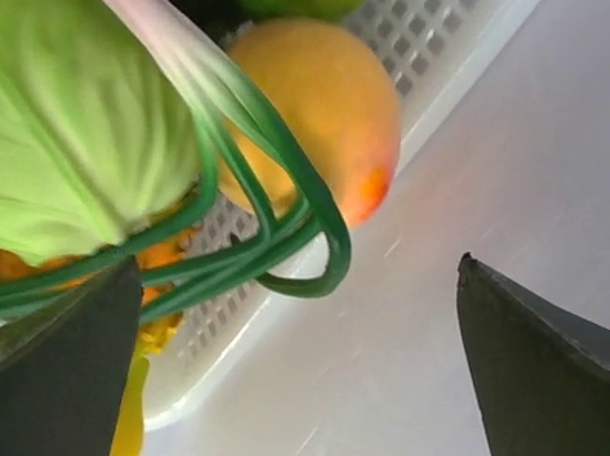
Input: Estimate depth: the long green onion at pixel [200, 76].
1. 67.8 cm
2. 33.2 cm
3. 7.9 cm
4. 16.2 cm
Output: 4
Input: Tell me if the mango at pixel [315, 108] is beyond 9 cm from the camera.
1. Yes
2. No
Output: 1
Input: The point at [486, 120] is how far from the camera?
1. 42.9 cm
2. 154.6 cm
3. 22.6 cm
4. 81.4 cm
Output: 3
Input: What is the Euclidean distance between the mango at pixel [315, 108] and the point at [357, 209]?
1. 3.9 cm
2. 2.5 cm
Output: 1
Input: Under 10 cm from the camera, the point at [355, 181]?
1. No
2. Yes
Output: 1
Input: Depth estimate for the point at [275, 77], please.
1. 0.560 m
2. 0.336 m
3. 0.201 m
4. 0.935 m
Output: 3
